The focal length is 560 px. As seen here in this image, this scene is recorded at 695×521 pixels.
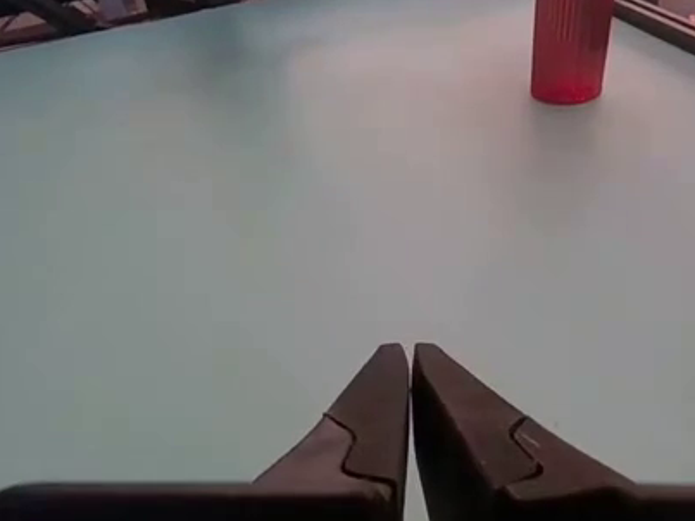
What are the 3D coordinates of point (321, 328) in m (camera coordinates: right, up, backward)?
(-0.012, -0.032, -0.265)

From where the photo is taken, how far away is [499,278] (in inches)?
10.70

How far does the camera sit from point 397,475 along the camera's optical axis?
0.06m

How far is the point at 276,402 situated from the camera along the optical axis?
0.24m

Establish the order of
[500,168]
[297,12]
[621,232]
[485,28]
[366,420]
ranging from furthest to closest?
1. [297,12]
2. [485,28]
3. [500,168]
4. [621,232]
5. [366,420]

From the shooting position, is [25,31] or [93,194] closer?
[93,194]

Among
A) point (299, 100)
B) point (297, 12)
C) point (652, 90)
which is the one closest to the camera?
point (652, 90)

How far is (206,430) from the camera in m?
0.23

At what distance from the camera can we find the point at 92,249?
34.8 cm

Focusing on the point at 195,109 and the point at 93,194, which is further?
the point at 195,109

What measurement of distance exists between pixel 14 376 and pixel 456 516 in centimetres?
26.8

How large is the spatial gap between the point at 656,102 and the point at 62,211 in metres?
0.41

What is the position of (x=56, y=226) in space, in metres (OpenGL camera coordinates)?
(-0.195, 0.022, -0.377)

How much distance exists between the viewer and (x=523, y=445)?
0.214 feet

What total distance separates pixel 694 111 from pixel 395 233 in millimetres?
222

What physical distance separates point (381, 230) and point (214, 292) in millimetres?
98

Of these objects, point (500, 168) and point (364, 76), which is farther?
point (364, 76)

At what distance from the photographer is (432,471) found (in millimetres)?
85

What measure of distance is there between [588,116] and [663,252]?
0.14 meters

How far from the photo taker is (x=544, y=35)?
1.316 feet

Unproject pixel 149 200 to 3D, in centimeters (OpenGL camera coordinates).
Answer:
(-13.5, 4.0, -38.4)

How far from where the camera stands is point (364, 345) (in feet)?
0.83

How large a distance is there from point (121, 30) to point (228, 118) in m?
0.33
